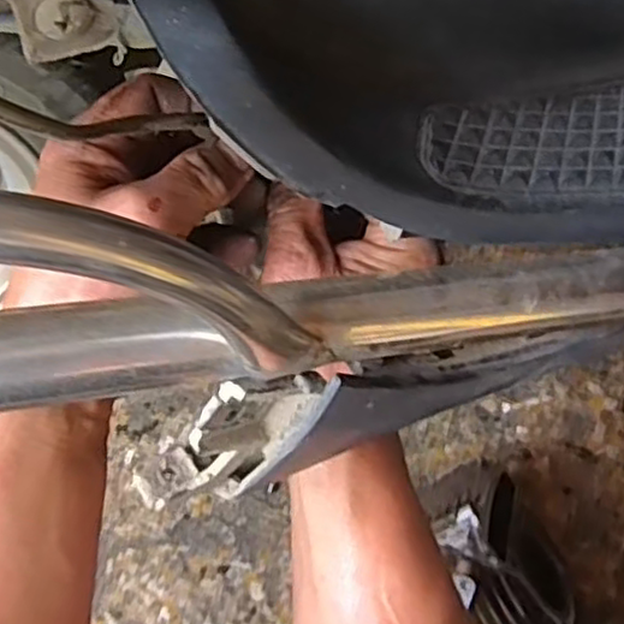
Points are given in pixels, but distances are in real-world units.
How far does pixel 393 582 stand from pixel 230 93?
0.203 m

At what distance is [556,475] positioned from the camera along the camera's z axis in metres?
0.656

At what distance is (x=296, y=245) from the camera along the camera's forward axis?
297mm

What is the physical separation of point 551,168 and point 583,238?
0.023 metres

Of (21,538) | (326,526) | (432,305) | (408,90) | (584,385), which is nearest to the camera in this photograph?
(432,305)

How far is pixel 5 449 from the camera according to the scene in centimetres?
25.8

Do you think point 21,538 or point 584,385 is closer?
point 21,538

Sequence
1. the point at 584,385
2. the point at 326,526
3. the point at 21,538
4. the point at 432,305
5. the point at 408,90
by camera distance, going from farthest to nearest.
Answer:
the point at 584,385
the point at 326,526
the point at 21,538
the point at 408,90
the point at 432,305

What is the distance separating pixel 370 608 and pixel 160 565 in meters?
0.342

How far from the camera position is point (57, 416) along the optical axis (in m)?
0.267

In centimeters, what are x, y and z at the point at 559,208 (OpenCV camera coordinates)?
(7.3, -3.1, 23.0)

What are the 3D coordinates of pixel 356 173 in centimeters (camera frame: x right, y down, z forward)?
(1.1, -3.4, 18.7)

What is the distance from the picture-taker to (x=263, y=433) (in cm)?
21.6

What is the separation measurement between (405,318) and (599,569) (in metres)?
0.522

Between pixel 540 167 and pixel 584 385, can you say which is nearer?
pixel 540 167

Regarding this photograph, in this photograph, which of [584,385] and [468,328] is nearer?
[468,328]

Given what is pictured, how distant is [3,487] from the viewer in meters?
0.258

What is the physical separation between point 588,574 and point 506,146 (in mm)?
498

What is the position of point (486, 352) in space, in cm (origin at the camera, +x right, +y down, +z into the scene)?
(5.2, 1.1, 24.0)

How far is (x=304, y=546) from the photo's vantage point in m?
0.313

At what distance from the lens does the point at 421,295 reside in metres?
0.202

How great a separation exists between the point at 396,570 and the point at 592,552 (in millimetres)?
405

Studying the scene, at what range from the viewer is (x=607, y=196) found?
240 millimetres
